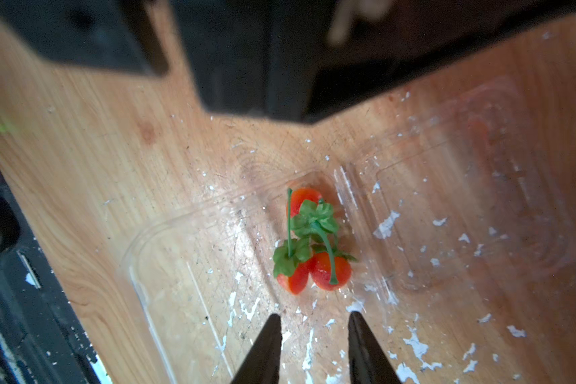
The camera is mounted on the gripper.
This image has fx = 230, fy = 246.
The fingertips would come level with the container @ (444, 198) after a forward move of 6.6 cm.
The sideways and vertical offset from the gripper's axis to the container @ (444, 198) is 7.9 cm to the right and 2.4 cm up.
